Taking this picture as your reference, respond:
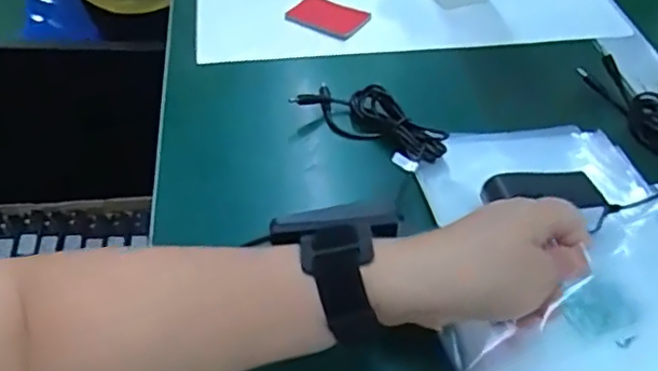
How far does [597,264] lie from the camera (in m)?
0.382

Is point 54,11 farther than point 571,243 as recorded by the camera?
Yes

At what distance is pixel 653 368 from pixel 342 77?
1.148ft

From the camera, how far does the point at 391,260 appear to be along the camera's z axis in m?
0.293

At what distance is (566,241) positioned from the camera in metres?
0.336

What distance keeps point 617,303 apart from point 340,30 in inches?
14.35

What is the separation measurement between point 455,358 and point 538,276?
0.061 meters

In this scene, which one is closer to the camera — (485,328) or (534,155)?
(485,328)

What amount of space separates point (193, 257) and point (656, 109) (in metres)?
0.386

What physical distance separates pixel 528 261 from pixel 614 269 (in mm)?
117

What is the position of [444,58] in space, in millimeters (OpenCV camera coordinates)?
(109, -120, 590)

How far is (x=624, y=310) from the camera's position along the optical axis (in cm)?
36.9

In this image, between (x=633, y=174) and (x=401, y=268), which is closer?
(x=401, y=268)

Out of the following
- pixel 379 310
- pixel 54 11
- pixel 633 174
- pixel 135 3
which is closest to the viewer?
pixel 379 310

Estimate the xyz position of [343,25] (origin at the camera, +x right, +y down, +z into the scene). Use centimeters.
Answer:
(1.4, -15.8, 61.5)

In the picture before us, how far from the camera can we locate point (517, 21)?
26.34 inches

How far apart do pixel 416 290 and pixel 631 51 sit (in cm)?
44.1

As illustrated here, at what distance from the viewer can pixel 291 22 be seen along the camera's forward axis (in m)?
0.611

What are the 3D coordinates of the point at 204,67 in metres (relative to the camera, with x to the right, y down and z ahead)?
(-0.111, -0.105, 0.557)

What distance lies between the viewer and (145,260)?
11.83 inches

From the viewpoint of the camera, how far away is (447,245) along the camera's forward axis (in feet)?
0.987

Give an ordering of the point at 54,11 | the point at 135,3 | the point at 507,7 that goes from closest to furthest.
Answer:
1. the point at 507,7
2. the point at 135,3
3. the point at 54,11

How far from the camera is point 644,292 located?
1.231 ft
